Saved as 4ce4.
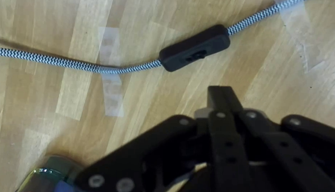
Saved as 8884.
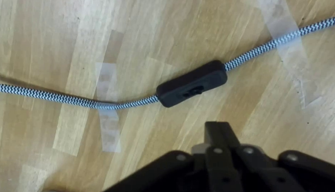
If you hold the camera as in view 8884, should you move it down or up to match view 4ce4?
down

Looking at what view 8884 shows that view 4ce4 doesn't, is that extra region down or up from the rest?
up

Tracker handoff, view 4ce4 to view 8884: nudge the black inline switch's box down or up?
down

